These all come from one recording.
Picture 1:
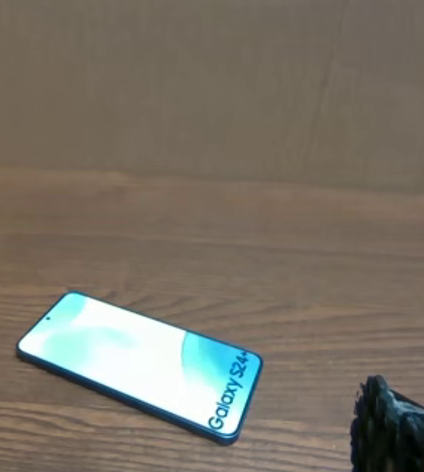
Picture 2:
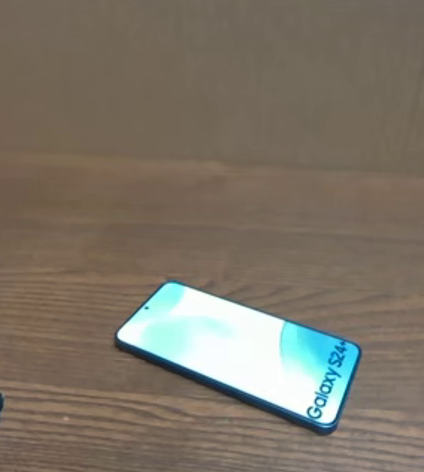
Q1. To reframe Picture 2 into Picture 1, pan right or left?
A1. Right.

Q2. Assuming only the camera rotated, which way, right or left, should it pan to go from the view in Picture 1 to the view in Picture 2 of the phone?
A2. Left.

